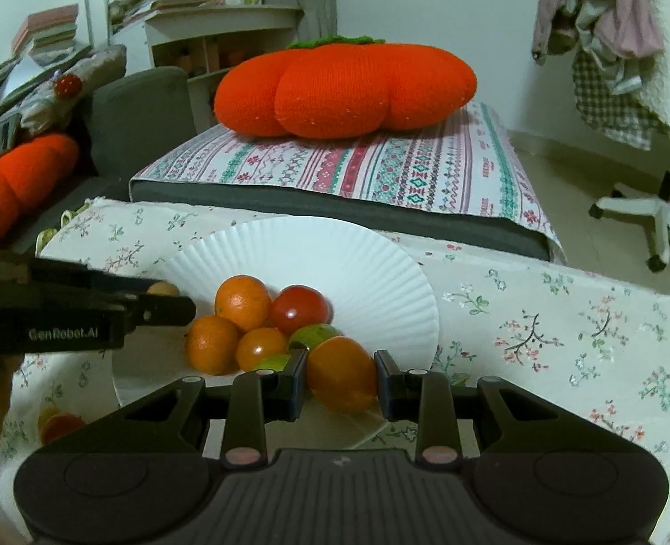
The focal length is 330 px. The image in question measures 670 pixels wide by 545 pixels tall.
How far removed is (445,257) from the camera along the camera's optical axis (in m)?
0.291

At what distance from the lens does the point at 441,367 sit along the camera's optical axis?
20.9 centimetres

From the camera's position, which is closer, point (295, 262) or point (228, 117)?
point (295, 262)

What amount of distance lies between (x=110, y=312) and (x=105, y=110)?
48.8 cm

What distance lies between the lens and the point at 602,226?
90.0 centimetres

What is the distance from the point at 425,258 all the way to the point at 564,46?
1000 millimetres

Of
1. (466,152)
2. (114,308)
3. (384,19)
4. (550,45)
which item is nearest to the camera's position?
(114,308)

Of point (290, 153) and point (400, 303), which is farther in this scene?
point (290, 153)

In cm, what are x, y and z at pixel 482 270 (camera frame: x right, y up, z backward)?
(13.0, 0.2, -27.6)

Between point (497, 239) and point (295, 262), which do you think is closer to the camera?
point (295, 262)

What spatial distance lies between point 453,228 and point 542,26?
0.862 metres

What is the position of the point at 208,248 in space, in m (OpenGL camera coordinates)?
(-0.105, 0.020, -0.264)

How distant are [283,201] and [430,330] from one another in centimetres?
23.5

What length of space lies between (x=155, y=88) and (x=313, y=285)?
48.9cm

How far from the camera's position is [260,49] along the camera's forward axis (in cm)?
154.1

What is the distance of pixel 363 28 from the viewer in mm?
1441

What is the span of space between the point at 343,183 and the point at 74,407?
12.59 inches

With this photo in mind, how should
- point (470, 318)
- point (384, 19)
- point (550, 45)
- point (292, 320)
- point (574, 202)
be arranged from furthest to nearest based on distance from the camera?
point (384, 19)
point (574, 202)
point (550, 45)
point (470, 318)
point (292, 320)

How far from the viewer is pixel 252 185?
1.188 ft

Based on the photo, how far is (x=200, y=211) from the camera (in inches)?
14.05

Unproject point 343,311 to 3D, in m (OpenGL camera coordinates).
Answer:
(0.006, -0.027, -0.232)

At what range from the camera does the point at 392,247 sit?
239 mm

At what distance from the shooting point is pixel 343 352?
0.129 meters
